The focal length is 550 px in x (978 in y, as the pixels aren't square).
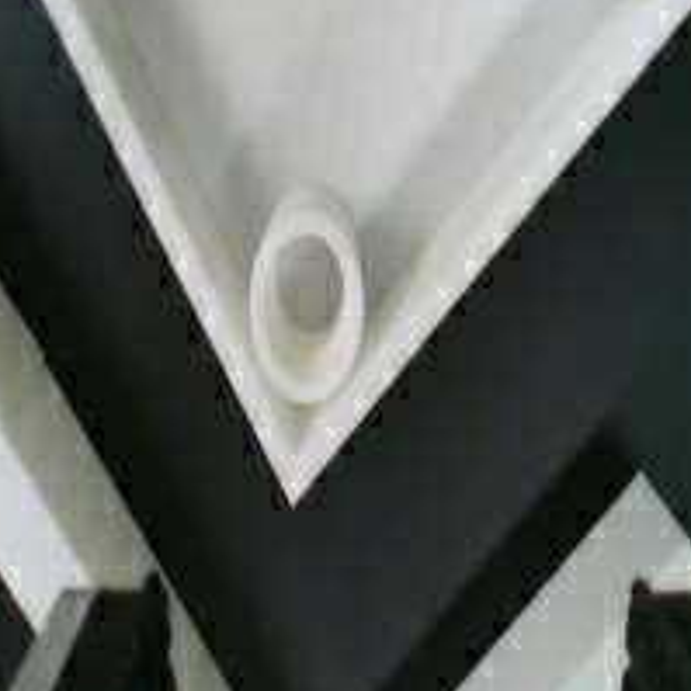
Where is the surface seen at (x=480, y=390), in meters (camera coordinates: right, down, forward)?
(0.048, 0.009, 0.193)

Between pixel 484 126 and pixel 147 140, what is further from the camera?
pixel 484 126

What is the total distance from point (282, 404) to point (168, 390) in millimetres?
46

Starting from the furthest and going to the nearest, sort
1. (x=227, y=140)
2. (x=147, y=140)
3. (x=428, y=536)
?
(x=428, y=536)
(x=227, y=140)
(x=147, y=140)

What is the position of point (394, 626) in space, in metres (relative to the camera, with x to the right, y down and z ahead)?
(0.018, 0.060, 0.208)

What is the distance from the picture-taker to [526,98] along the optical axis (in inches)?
6.90

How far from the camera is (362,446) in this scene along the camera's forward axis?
19.6 cm

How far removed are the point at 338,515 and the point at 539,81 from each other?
10.8 cm

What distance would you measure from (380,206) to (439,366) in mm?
38

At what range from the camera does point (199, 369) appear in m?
0.19

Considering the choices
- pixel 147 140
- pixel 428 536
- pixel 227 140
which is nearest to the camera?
pixel 147 140

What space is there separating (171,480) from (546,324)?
13.5 centimetres

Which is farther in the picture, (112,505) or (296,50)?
(112,505)

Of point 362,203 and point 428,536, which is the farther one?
point 428,536

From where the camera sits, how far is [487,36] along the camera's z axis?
172 mm

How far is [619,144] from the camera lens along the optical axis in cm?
18.0

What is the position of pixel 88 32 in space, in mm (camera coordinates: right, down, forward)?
(-68, -47, 148)

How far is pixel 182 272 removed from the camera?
15.7 centimetres

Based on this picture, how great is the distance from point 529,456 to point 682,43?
9.1cm

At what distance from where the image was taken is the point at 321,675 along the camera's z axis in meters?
0.21

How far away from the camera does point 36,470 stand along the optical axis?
0.17 metres

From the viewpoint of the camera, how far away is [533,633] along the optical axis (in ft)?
0.65

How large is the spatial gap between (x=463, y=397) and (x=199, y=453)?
0.308 ft
